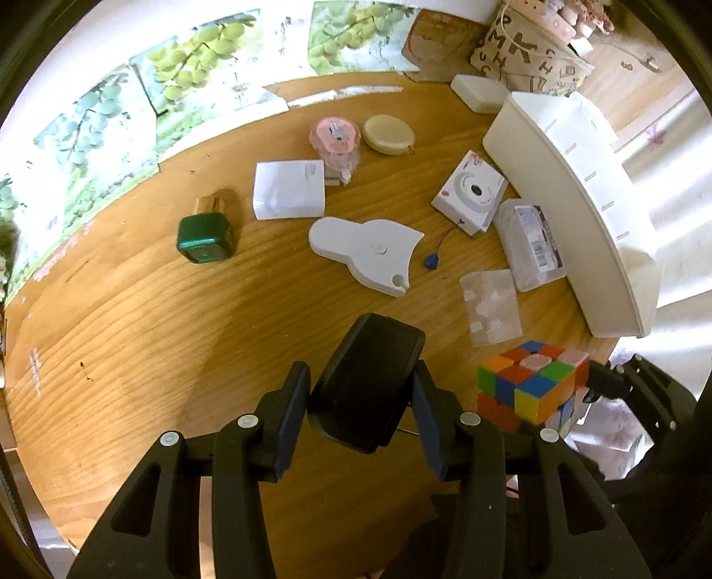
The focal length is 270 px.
Of the black charger at (366, 387) and the point at (495, 455), which lies nearer to the camera? Answer in a sentence.
Comparing the black charger at (366, 387) and the point at (495, 455), the smaller distance from the camera belongs to the point at (495, 455).
Of the point at (306, 519) and the point at (289, 79), which lies nearer to the camera? Answer in a sentence.
Comparing the point at (306, 519) and the point at (289, 79), the smaller distance from the camera belongs to the point at (306, 519).
Of the point at (418, 441) and the point at (552, 125), which lies nearer to the camera? Answer in a sentence.
Comparing the point at (418, 441) and the point at (552, 125), the smaller distance from the camera belongs to the point at (418, 441).
Of the point at (362, 479) and the point at (352, 154), which lies nearer to the camera? Answer in a sentence.
Comparing the point at (362, 479) and the point at (352, 154), the smaller distance from the camera belongs to the point at (362, 479).
Report the point-to-point distance between the point at (289, 79) and the black charger at (366, 387). Answer in a sentence.
The Euclidean distance from the point at (289, 79) to the black charger at (366, 387) measures 13.8 inches.
how far between the point at (418, 441) and the point at (495, 455)
Answer in a sentence.
The vector from the point at (418, 441) to the point at (495, 455) has a length of 6.1 inches.
What is the distance between the point at (352, 154) and the point at (552, 125), measured point to point? Answer in a sentence.
From the point at (352, 154) to the point at (552, 125) it is 15.5 inches.
